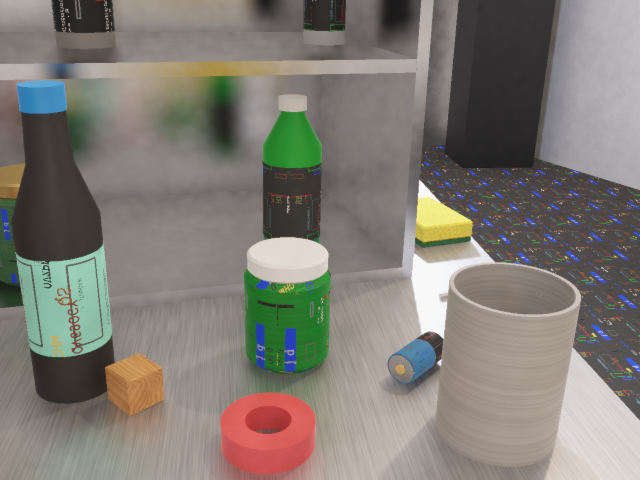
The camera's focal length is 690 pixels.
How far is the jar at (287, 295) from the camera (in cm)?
56.3
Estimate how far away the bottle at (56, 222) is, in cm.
50.0
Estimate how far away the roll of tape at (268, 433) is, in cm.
45.3
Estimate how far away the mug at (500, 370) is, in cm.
47.7
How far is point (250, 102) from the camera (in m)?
0.94
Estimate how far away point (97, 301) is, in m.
0.51
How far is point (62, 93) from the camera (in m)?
0.46
